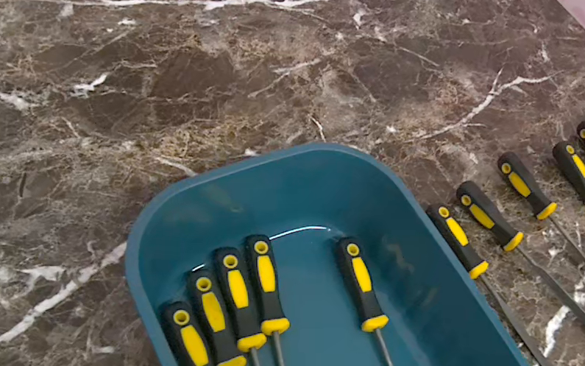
From the viewpoint of this photo, pixel x=307, y=67 is 447 mm away.
In this image, the depth of pixel x=149, y=79 is roughly 401 mm.
The distance between the camera and pixel x=419, y=190 comes out to 392 mm.
Out of pixel x=116, y=182 and pixel x=515, y=184, closest to the camera is pixel x=116, y=182.
Pixel x=85, y=236 sits 314 mm from the camera.
Between pixel x=149, y=79 and pixel x=85, y=236, the distance is 134 mm.
The straight-line distance between pixel x=116, y=182 and pixel x=307, y=67 is 189 mm.
The z-distance from the camera to pixel x=142, y=171 is 350 mm.
